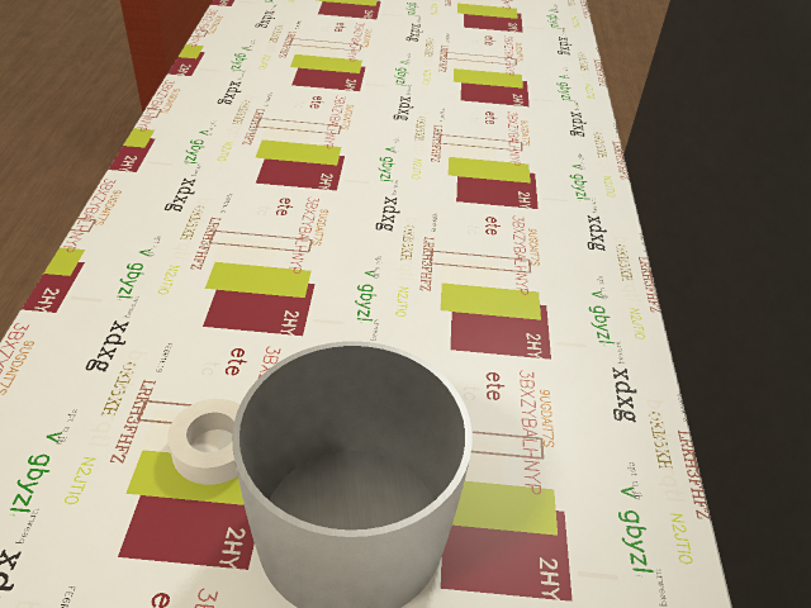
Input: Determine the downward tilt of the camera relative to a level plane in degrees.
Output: about 44 deg
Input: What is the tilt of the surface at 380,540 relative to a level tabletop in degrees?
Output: about 90 deg
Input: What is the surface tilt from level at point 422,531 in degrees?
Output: about 89 deg
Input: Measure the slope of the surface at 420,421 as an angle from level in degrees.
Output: about 87 deg
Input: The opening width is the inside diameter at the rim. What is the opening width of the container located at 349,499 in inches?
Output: about 4.7 inches
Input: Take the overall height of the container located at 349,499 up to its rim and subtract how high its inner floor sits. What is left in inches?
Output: about 3.9 inches
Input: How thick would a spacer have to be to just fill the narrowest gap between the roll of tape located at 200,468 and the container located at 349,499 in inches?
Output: about 0.9 inches
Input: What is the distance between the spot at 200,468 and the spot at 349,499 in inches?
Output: about 3.7 inches
